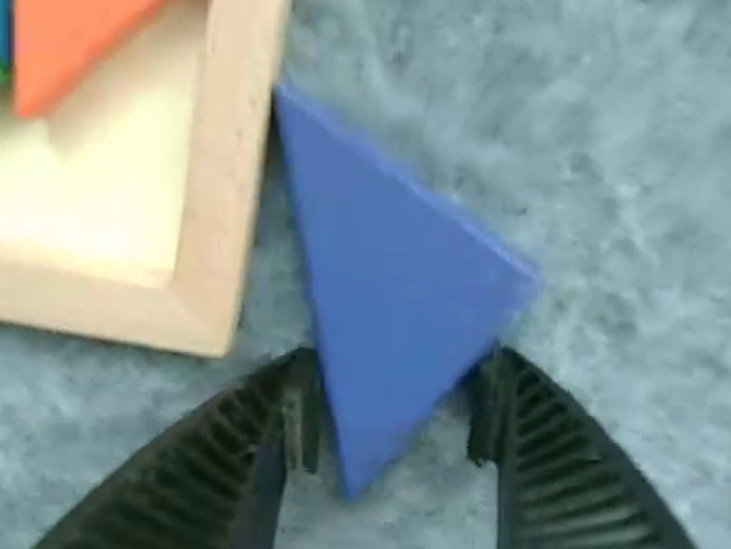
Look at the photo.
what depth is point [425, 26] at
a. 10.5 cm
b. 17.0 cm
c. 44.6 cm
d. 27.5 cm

a

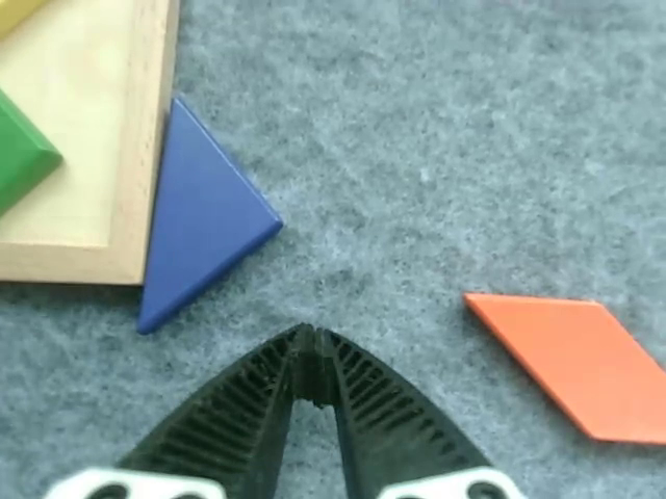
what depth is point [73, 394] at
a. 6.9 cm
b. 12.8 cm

b

